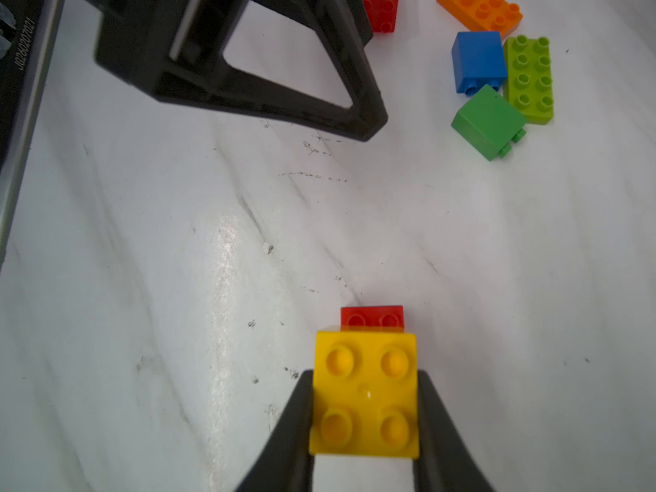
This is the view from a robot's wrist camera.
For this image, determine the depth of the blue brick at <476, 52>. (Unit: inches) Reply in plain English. The blue brick at <476, 52> appears at a camera distance of 7.8 in.
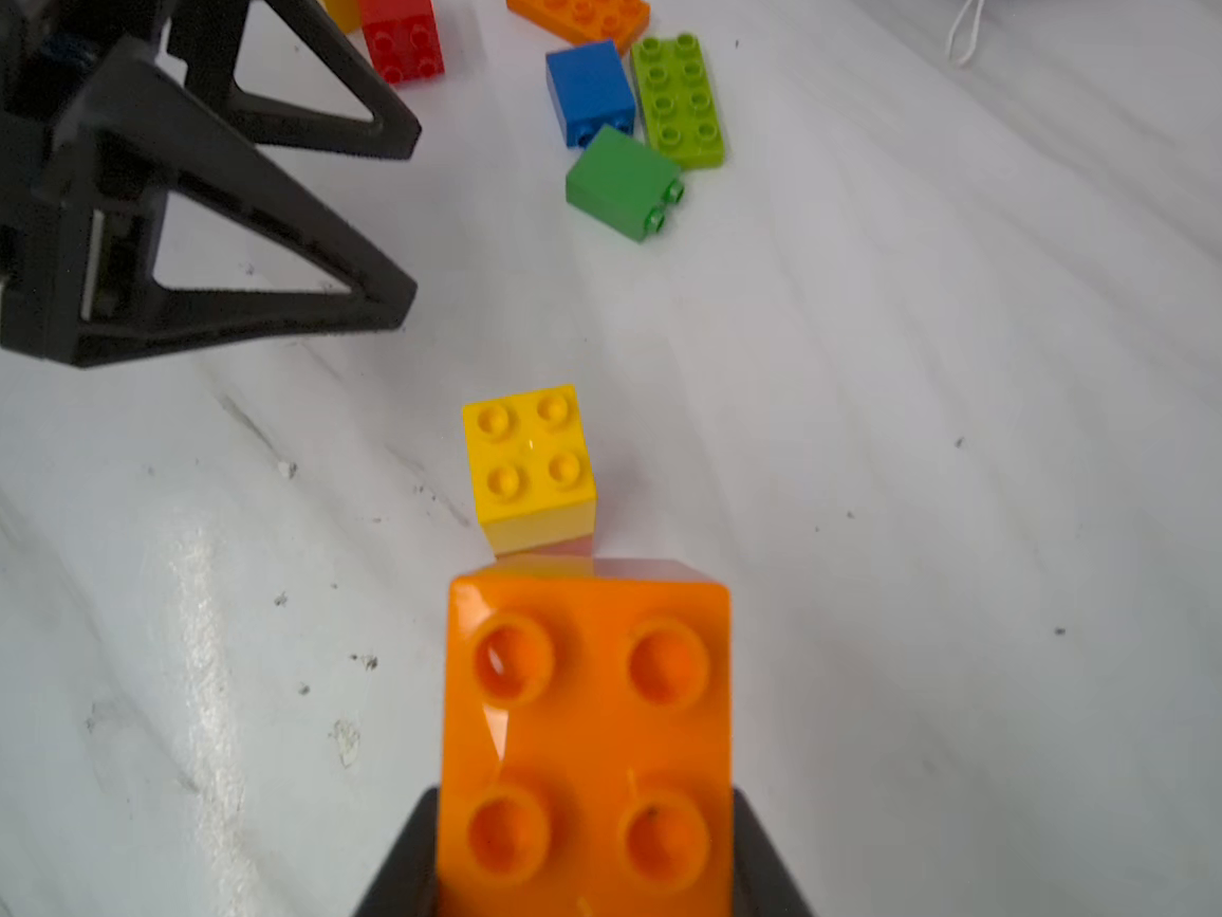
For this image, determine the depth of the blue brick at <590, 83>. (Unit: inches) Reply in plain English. The blue brick at <590, 83> appears at a camera distance of 12.2 in.
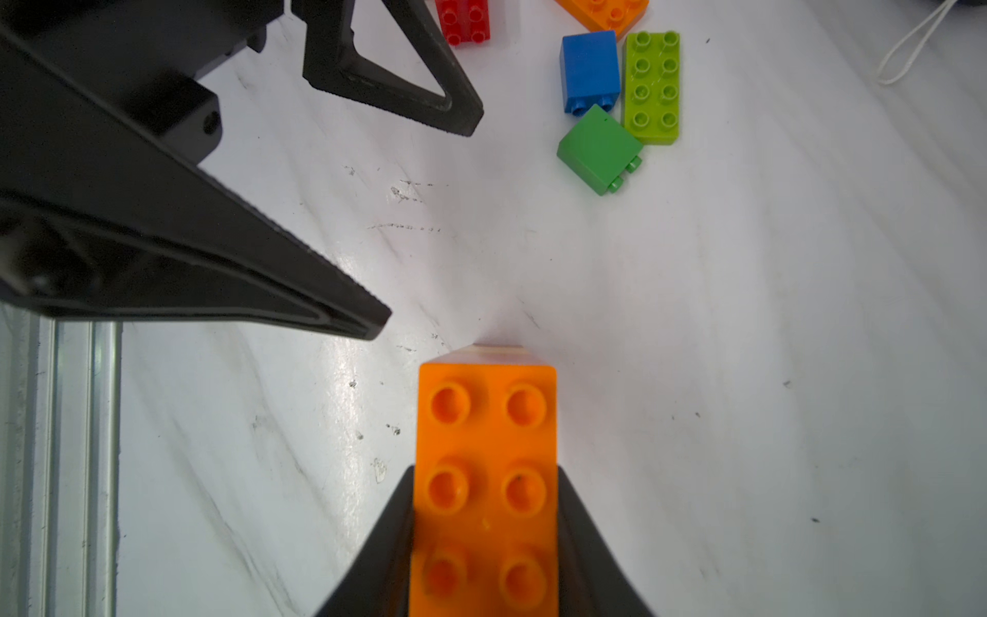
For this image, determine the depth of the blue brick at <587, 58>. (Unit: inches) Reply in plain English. The blue brick at <587, 58> appears at a camera distance of 8.2 in.
